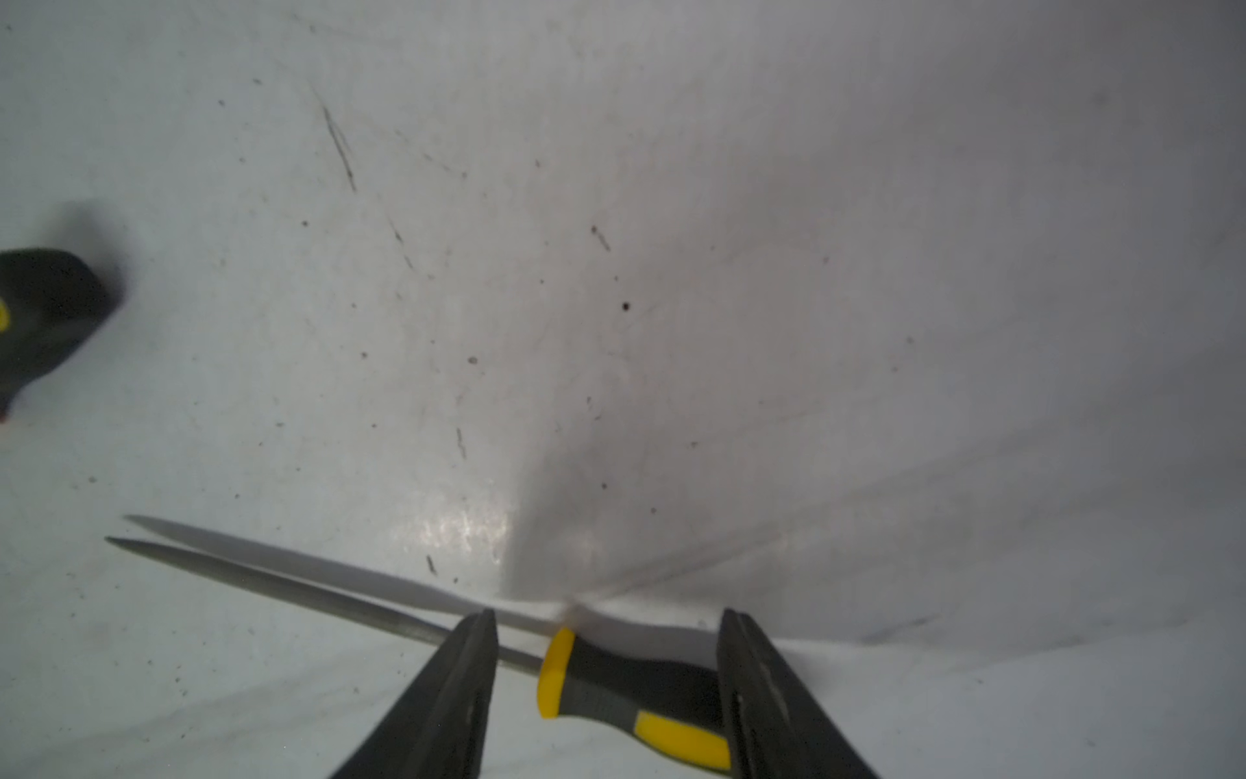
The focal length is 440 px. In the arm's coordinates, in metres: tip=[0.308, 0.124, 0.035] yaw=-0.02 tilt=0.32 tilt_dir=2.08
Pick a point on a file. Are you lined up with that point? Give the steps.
File: pixel (627, 681)
Going straight down, the gripper lands at: (626, 576)
Error right in the picture: about 0.002 m
Error up in the picture: about -0.023 m
Picture right, in the arm's axes = (cos(yaw), sin(yaw)) = (cos(-0.02), sin(-0.02)) = (1.000, -0.020)
Picture up, in the arm's axes = (-sin(yaw), cos(yaw)) = (0.020, 1.000)
Move = error right * picture right + error up * picture up = 0.002 * (1.000, -0.020) + (-0.023) * (0.020, 1.000) = (0.002, -0.023) m
Goal = tip + move = (0.308, 0.124) + (0.002, -0.023) = (0.310, 0.101) m
Length of the move = sqrt(0.002^2 + (-0.023)^2) = 0.023 m
Lined up (within 0.02 m)? 0.023 >= 0.02, so no
